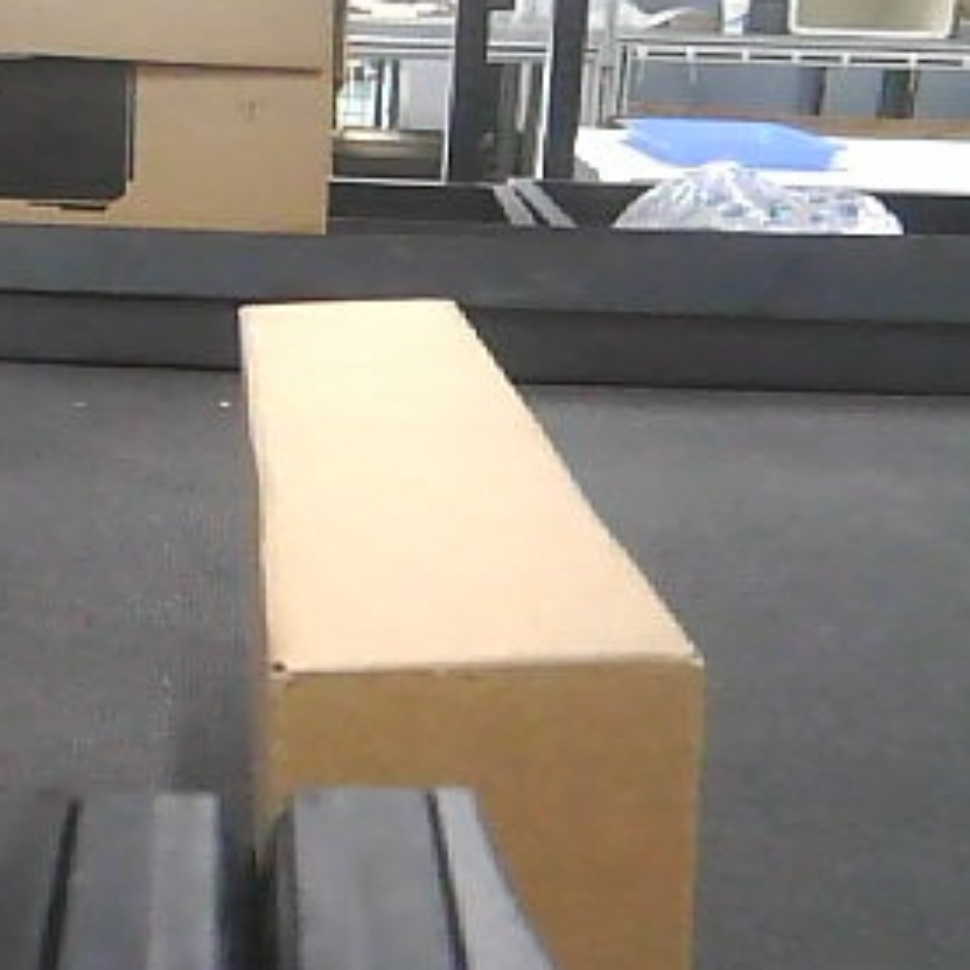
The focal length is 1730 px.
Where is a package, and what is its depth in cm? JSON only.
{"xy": [453, 572], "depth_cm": 26.3}
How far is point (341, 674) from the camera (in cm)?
23.2
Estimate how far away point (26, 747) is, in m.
0.523
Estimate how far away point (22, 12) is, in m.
0.942
